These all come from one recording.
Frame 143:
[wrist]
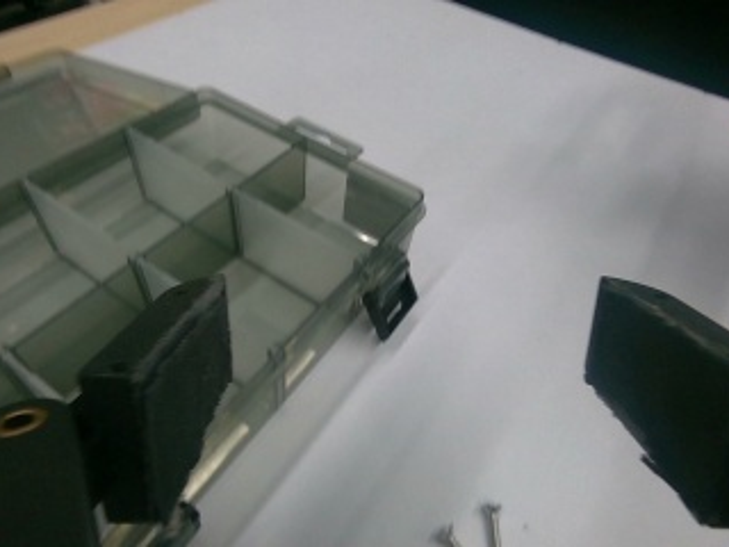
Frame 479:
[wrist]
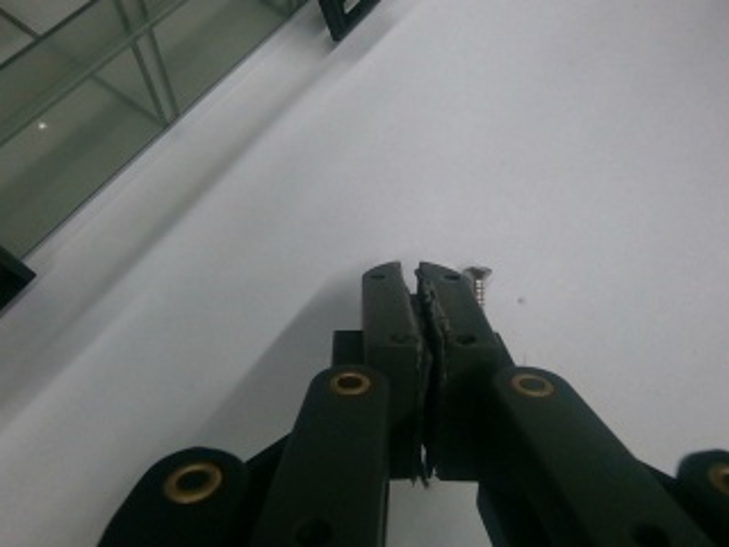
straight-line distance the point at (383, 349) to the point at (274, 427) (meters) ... 0.043
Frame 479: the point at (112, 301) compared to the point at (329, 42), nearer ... point at (112, 301)
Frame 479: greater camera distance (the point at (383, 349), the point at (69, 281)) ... point at (69, 281)
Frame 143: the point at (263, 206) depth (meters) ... 0.196
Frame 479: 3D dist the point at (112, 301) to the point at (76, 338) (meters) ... 0.010
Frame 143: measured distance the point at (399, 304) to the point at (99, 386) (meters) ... 0.156
